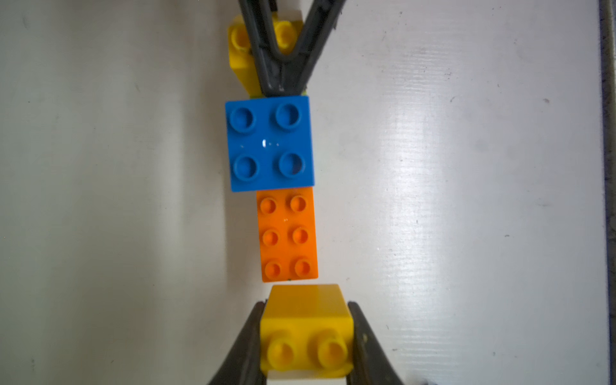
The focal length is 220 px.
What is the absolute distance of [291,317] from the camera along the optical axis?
0.077 m

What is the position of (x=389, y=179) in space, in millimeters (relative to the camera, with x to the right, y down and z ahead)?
(67, -10, 177)

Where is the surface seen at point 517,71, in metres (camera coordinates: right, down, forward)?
(0.179, -0.096, 0.182)

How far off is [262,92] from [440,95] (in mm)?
163

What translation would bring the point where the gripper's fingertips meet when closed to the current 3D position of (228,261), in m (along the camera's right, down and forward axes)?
(-0.064, 0.002, 0.077)

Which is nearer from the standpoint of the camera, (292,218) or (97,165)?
(292,218)

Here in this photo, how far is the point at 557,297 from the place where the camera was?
0.587ft

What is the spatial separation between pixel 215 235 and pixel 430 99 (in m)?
0.206

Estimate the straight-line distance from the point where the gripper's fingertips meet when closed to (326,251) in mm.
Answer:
81

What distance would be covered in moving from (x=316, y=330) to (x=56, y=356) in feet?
0.761

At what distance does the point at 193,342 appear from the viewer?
17.0cm

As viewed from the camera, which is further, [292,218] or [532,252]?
[532,252]

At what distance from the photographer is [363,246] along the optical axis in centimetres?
17.5

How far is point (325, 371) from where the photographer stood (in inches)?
2.98

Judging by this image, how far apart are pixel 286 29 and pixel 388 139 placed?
119 millimetres

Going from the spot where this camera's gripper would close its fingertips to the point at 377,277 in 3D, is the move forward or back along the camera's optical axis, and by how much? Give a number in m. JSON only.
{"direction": "forward", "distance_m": 0.080}

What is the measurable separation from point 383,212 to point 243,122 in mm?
134

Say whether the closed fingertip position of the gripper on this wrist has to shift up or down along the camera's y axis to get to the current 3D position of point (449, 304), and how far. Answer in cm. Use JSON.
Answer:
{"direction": "down", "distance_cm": 3.6}

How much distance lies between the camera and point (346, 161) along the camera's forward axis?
0.579ft

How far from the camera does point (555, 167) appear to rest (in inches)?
7.13

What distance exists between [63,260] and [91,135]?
9.6 cm

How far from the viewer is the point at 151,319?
0.170 metres

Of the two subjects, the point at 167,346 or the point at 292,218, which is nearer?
the point at 292,218

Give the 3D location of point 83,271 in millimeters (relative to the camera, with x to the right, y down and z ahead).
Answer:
(-177, 59, 169)

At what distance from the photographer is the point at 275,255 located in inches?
4.09
